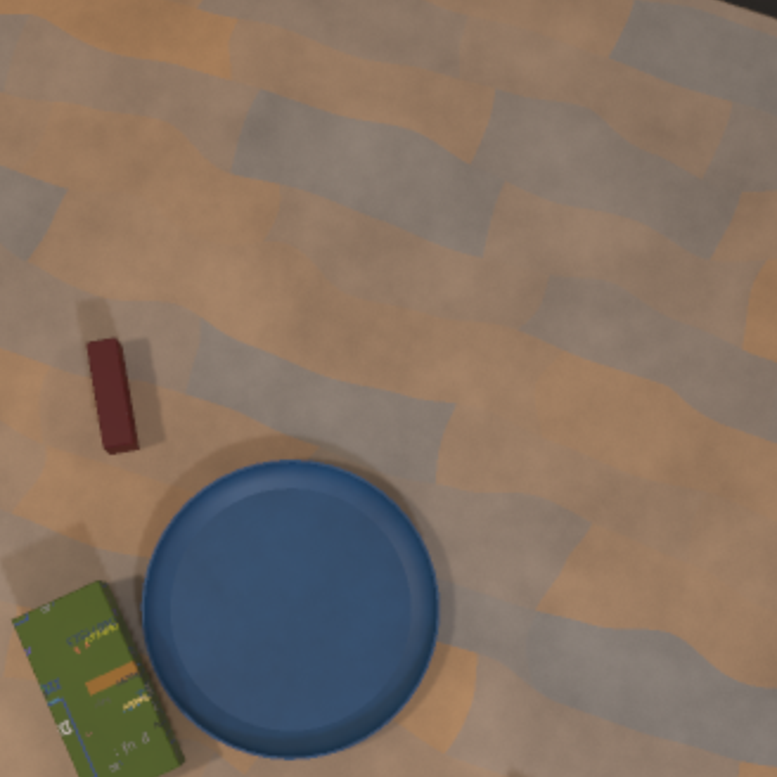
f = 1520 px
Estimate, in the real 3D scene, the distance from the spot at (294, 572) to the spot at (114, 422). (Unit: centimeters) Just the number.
12.8
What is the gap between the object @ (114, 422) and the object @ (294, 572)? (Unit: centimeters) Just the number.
4.1
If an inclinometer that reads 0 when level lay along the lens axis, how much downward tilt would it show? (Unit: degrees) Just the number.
80
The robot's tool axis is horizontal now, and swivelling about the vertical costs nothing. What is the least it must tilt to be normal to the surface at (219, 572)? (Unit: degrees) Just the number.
90
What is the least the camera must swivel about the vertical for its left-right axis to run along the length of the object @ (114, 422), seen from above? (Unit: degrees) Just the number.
79
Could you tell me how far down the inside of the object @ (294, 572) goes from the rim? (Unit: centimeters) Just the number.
1.3
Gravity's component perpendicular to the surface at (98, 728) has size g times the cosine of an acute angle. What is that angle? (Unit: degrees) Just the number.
0
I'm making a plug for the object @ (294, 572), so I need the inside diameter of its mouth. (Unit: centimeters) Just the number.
15.8
